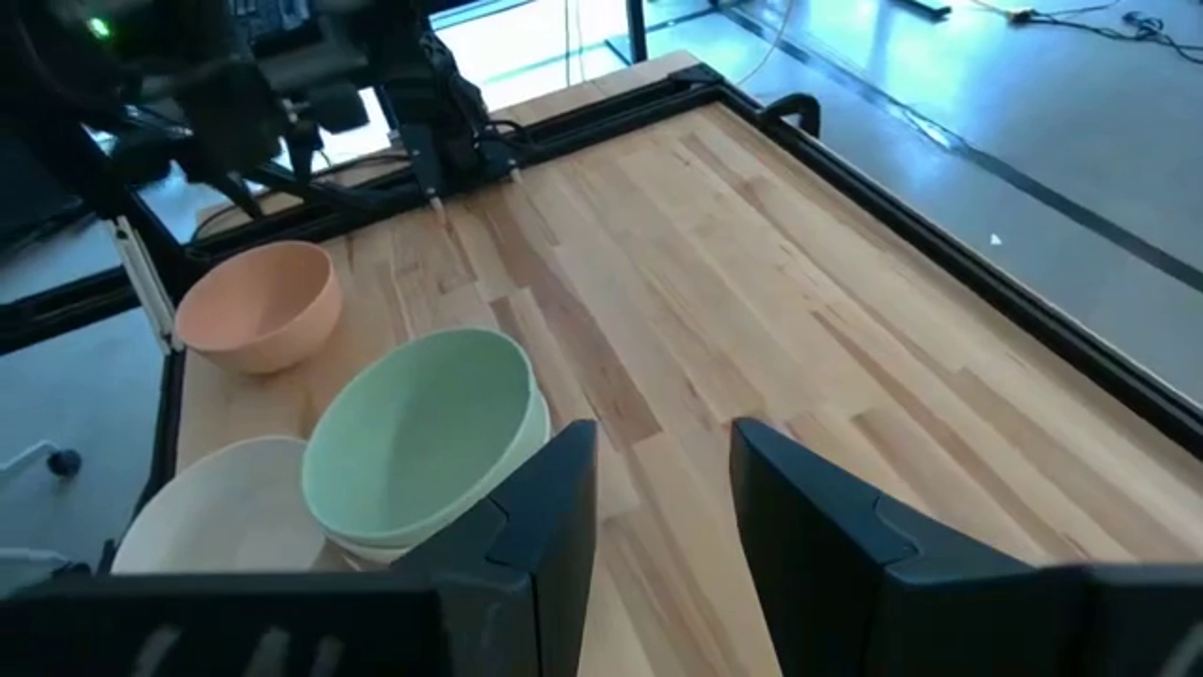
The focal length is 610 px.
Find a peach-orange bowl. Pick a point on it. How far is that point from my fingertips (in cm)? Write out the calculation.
Where the fingertips would meet: pixel (672, 443), depth ≈ 10.9 cm
Peach-orange bowl: pixel (256, 316), depth ≈ 63.8 cm
Forward = object depth - fingertip depth = 63.8 - 10.9 = 52.9 cm
Right of the fingertips ≈ -38.6 cm
Down from the fingertips ≈ -4.2 cm
Straight-line distance = √(forward² + right² + down²) = √(52.9² + (-38.6)² + (-4.2)²) = 65.6 cm
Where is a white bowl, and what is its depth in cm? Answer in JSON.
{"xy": [222, 523], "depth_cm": 47.0}
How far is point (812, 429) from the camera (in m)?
0.490
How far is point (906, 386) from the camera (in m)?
0.506
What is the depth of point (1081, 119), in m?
2.227
